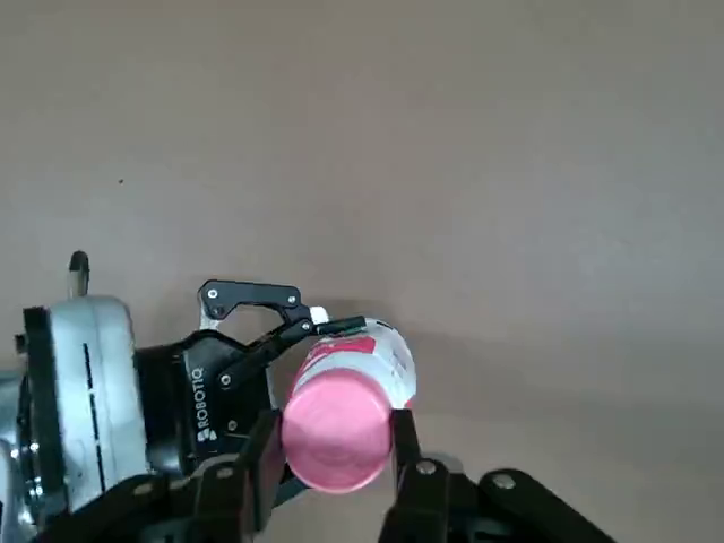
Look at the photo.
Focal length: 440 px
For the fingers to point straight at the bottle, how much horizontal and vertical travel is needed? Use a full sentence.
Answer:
Pointing the fingers straight at the bottle calls for a shift of 0.006 m right and 0.020 m up.
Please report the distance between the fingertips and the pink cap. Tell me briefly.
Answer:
The pink cap lies roughly 0.012 m from the fingertips.
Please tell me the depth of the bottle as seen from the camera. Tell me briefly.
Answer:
The scene depth at the bottle is 0.148 m.
